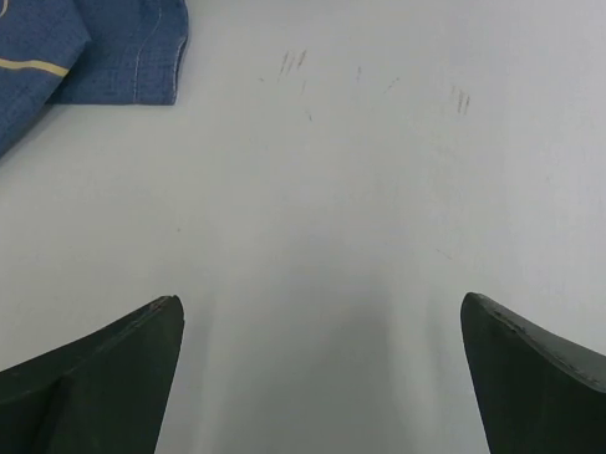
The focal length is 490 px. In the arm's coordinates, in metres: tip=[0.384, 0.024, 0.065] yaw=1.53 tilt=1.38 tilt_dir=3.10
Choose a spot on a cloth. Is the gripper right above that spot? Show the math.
Cloth: at (20, 27)
Going straight down, the gripper lands at: (319, 352)
Error right in the picture: about -0.151 m
Error up in the picture: about 0.156 m
Picture right, in the arm's axes = (cos(yaw), sin(yaw)) = (cos(1.53), sin(1.53)) = (0.041, 0.999)
Picture up, in the arm's axes = (-sin(yaw), cos(yaw)) = (-0.999, 0.041)
Move = error right * picture right + error up * picture up = -0.151 * (0.041, 0.999) + 0.156 * (-0.999, 0.041) = (-0.162, -0.144) m
New position = tip + move = (0.384, 0.024) + (-0.162, -0.144) = (0.222, -0.120) m
Distance to move = sqrt((-0.162)^2 + (-0.144)^2) = 0.217 m
Lined up (within 0.02 m)? 0.217 >= 0.02, so no
